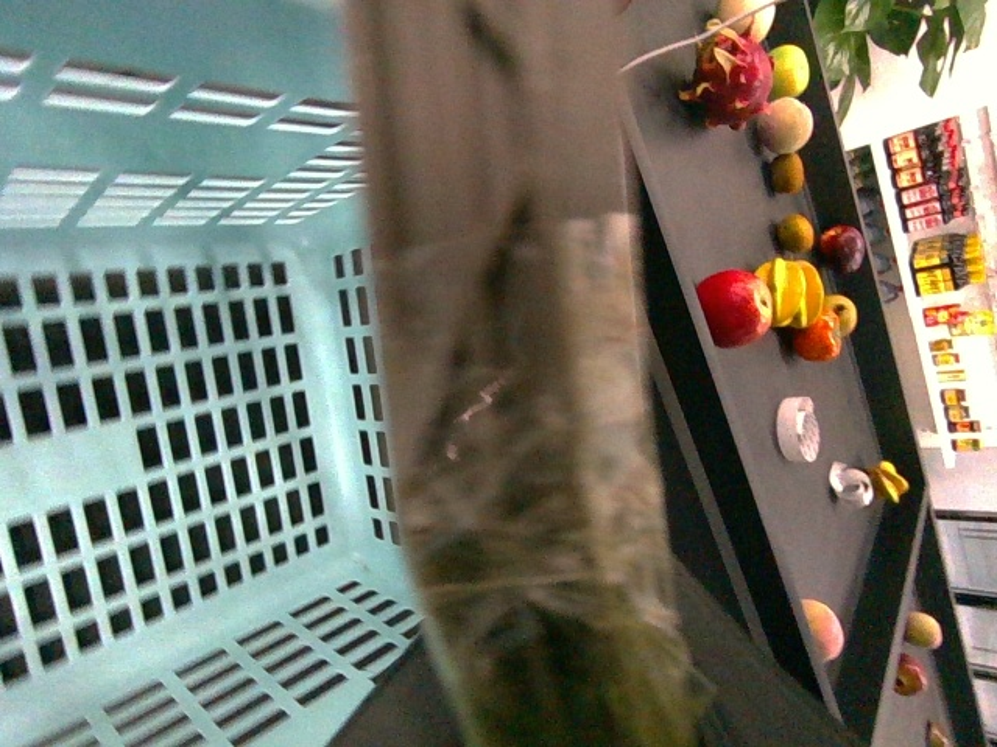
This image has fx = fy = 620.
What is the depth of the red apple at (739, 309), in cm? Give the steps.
Actual size: about 9.2 cm
Edges: (726, 271), (750, 342)
Apparent size = sqrt((750 - 726)^2 + (342 - 271)^2) = 75 px
Distance from the camera = focal length * actual size / apparent size = 620 * 9.2 / 75 = 76.1 cm
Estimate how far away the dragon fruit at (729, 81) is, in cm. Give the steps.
Actual size: about 10.2 cm
Edges: (697, 68), (767, 98)
Apparent size = sqrt((767 - 697)^2 + (98 - 68)^2) = 76 px
Distance from the camera = focal length * actual size / apparent size = 620 * 10.2 / 76 = 83.2 cm
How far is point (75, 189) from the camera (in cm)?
22.1
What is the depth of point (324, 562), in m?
0.37
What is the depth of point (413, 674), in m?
0.06
